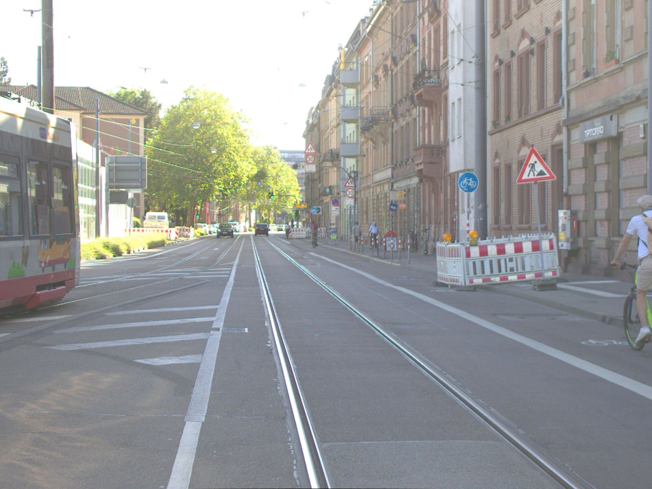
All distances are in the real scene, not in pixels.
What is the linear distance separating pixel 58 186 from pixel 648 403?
13147 millimetres

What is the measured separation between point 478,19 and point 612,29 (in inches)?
691

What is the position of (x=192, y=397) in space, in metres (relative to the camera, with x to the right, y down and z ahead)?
(-1.15, 1.30, 11.94)

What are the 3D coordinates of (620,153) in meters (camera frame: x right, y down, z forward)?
(6.99, -2.14, 33.24)

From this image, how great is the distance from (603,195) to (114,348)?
855 inches

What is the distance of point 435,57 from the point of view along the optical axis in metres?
64.6

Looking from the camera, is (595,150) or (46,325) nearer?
(46,325)

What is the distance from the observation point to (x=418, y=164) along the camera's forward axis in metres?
75.4

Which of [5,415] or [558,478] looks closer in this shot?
[558,478]

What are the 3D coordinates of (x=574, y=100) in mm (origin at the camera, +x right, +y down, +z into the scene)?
(6613, -3808, 37209)

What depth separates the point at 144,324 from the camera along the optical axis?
774 inches

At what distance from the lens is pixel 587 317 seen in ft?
74.6

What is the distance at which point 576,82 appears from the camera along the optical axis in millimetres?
37140

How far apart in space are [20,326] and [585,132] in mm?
21170

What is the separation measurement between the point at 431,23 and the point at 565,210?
31.7 meters

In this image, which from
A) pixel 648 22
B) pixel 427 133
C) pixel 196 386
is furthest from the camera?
pixel 427 133

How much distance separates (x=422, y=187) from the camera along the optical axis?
247ft

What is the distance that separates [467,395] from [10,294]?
358 inches

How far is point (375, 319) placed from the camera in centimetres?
2134

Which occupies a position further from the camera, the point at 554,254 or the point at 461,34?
the point at 461,34

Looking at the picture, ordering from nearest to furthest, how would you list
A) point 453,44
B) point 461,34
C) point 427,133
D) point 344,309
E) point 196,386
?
point 196,386 < point 344,309 < point 461,34 < point 453,44 < point 427,133

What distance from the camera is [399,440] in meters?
9.75

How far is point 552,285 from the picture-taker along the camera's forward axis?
1125 inches
